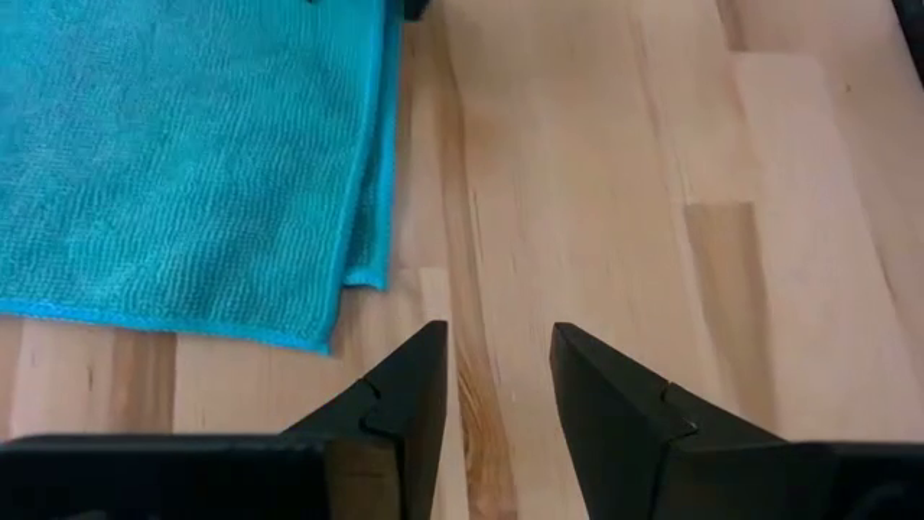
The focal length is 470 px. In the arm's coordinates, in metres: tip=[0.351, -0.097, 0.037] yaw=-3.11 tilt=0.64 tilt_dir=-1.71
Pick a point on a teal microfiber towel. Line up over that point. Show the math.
Teal microfiber towel: pixel (197, 110)
Where the gripper would land: (486, 357)
Error right in the picture ≈ -0.094 m
Error up in the picture ≈ 0.078 m
Picture right, in the arm's axes = (cos(yaw), sin(yaw)) = (cos(-3.11), sin(-3.11)) = (-1.000, -0.032)
Picture up, in the arm's axes = (-sin(yaw), cos(yaw)) = (0.032, -1.000)
Move = error right · picture right + error up · picture up = -0.094 · (-1.000, -0.032) + 0.078 · (0.032, -1.000) = (0.096, -0.075) m
Goal = tip + move = (0.351, -0.097) + (0.096, -0.075) = (0.447, -0.172) m
Distance to move = √(0.096² + (-0.075)²) = 0.122 m
Already lined up (within 0.02 m)? 0.122 ≥ 0.02, so no
